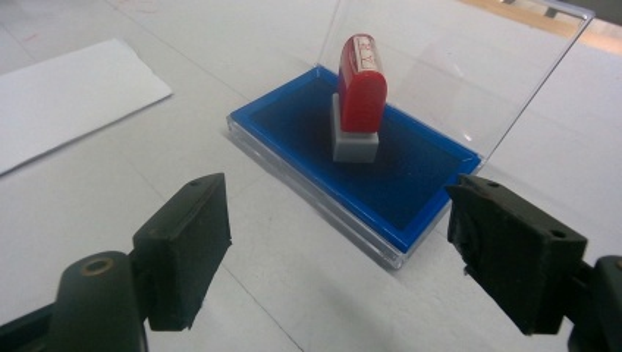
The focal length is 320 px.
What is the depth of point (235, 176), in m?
0.191
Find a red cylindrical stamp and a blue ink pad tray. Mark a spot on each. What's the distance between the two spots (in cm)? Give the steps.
Red cylindrical stamp: at (361, 78), depth ≈ 14.6 cm
Blue ink pad tray: at (380, 198), depth ≈ 16.7 cm
Difference across the image ≈ 5.8 cm
Depth difference = 16.7 − 14.6 = 2.1 cm
Total distance = √(difference across the image² + depth difference²) = √(5.8² + 2.1²) = 6.2 cm
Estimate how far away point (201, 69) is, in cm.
26.0
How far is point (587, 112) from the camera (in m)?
0.249
